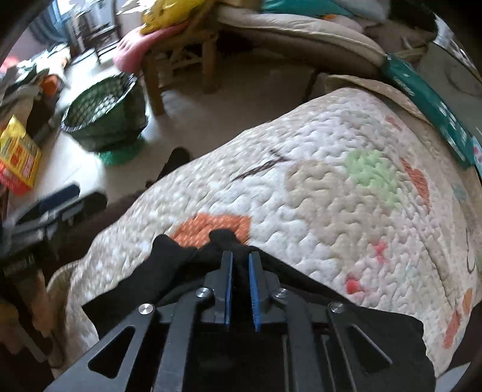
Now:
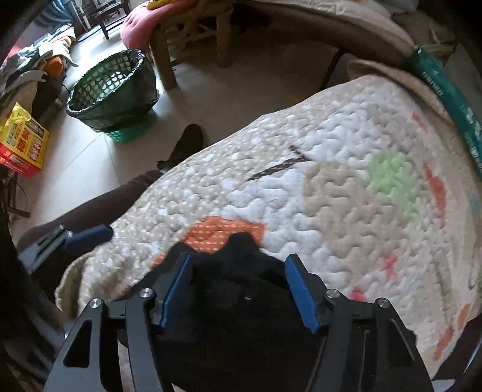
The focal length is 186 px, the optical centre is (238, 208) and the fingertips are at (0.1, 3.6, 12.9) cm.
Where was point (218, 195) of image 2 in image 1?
[206, 195]
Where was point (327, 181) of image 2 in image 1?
[306, 177]
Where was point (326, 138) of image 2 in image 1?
[303, 142]
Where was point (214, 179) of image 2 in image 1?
[202, 182]
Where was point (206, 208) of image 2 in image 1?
[196, 206]
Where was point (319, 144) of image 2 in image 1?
[297, 147]
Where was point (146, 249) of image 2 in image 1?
[137, 248]
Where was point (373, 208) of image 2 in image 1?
[355, 198]
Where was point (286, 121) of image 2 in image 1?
[266, 131]
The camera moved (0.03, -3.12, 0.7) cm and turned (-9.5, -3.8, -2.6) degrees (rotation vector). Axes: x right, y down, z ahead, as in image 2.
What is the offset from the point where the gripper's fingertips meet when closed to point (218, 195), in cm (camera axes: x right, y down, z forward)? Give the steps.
Same point in image 1: (206, 195)
Lens distortion: small
With the camera's turn undone = (206, 195) rotated by (9.5, 3.8, 2.6) degrees = (219, 162)
Disparity in y = 162 - 195 = -33 px
Pixels from centre = 162 - 208 = -46 px
Depth = (focal length * move down - pixels from centre * move ahead) / disparity = (186 * (-3.12) - (-46) * 0.7) / (-33) = (-580.32 - (-32.2)) / (-33) = -548.12 / (-33) = 16.6 cm
Right of the camera = (x - centre x) * depth / focal length = (218 - 238) * 16.6 / 186 = -1.8 cm
Down from the camera = (y - centre y) * depth / focal length = (195 - 208) * 16.6 / 186 = -1.2 cm
From the fingertips = (right, down, depth) - fingertips = (-1.8, -1.2, 16.6) - (0.1, 3.6, 12.9) = (-1.9, -4.8, 3.7) cm
Between the fingers? no
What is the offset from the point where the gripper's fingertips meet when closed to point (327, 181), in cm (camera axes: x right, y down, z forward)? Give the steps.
Same point in image 1: (306, 177)
Lens distortion: small
With the camera's turn undone = (306, 177) rotated by (9.5, 3.8, 2.6) degrees = (326, 146)
Disparity in y = 146 - 181 = -35 px
Pixels from centre = 146 - 208 = -62 px
Depth = (focal length * move down - pixels from centre * move ahead) / disparity = (186 * (-3.12) - (-62) * 0.7) / (-35) = (-580.32 - (-43.4)) / (-35) = -536.92 / (-35) = 15.3 cm
Right of the camera ≈ 8.0 cm
Down from the camera ≈ -2.4 cm
From the fingertips = (right, down, depth) - fingertips = (8.0, -2.4, 15.3) - (0.1, 3.6, 12.9) = (7.9, -6.0, 2.4) cm
Between the fingers? no
